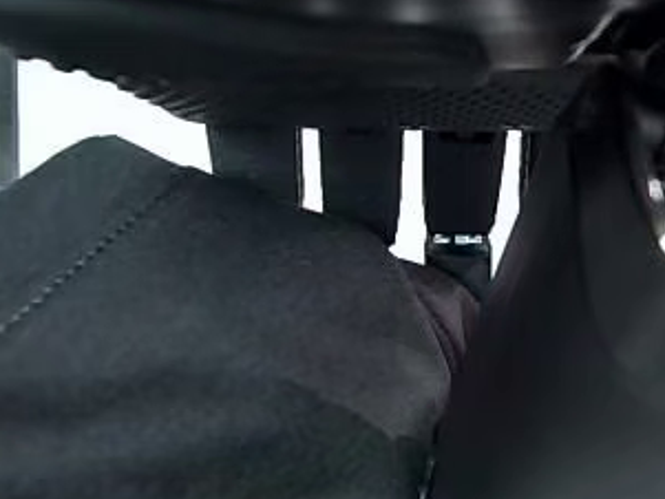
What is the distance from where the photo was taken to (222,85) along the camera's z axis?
7.0 centimetres

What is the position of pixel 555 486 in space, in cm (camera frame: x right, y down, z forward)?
(2.4, 2.6, 7.0)

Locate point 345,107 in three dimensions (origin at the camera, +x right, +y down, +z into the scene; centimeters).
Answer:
(0.2, -1.6, 7.5)

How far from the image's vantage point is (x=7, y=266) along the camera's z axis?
10.1cm

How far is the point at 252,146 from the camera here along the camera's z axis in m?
0.101

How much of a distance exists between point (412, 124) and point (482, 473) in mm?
43

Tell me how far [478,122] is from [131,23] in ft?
0.120

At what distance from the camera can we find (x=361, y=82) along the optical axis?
68 millimetres

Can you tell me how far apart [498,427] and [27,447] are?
0.062 m

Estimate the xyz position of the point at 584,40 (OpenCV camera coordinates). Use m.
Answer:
(0.023, -0.019, 0.060)

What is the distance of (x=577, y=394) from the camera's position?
0.062 metres

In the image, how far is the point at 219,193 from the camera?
0.331 feet

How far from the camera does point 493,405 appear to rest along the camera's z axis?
75 millimetres

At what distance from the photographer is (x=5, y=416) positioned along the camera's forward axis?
0.095 metres

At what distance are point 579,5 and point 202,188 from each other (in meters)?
0.062

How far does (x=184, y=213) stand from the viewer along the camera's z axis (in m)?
0.099
